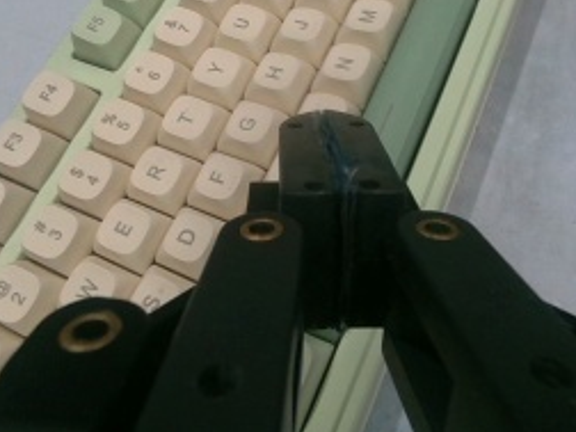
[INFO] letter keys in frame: yes
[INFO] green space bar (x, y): (417, 51)
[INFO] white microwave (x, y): not in view
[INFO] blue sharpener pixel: can't see any blue sharpener
